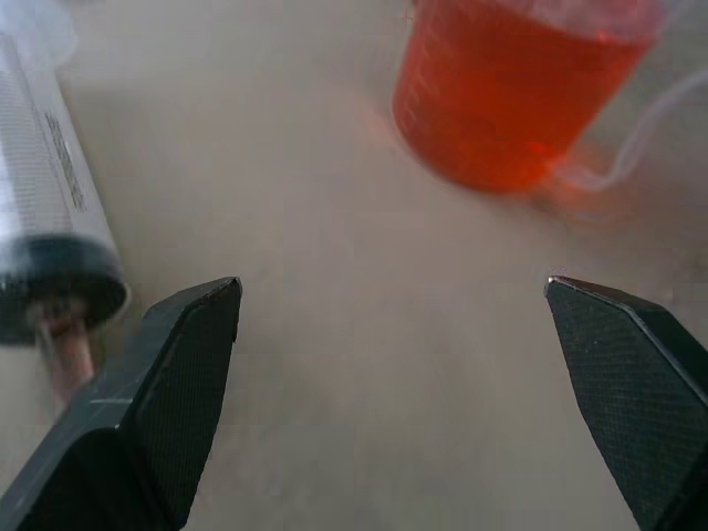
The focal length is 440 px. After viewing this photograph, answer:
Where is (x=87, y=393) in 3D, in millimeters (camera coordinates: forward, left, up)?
(60, 37, -18)

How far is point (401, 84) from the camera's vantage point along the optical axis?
0.191 meters

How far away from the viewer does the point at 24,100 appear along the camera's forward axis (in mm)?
142

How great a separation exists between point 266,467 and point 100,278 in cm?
6.5

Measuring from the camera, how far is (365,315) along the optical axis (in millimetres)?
137

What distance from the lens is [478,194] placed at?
7.31 inches

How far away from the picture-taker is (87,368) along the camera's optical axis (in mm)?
108

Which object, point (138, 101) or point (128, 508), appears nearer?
point (128, 508)

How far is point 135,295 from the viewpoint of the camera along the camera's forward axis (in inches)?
4.82

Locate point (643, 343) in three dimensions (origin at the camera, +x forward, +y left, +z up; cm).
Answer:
(6.9, -4.6, -1.2)

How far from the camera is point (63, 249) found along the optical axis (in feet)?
0.370

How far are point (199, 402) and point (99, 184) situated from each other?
107 mm

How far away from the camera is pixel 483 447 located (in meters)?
0.110

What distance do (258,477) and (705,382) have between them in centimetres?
8.2

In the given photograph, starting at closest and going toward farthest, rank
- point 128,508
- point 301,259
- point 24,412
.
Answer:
point 128,508
point 24,412
point 301,259

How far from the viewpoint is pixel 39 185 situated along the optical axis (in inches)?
4.95

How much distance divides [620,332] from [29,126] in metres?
0.170

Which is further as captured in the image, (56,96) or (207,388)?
(56,96)

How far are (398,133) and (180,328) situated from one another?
154mm

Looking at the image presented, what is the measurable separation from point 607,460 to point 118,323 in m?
0.118

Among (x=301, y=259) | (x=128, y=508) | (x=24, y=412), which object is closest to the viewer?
(x=128, y=508)

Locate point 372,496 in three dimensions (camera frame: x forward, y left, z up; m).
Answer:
(0.098, -0.004, -0.051)
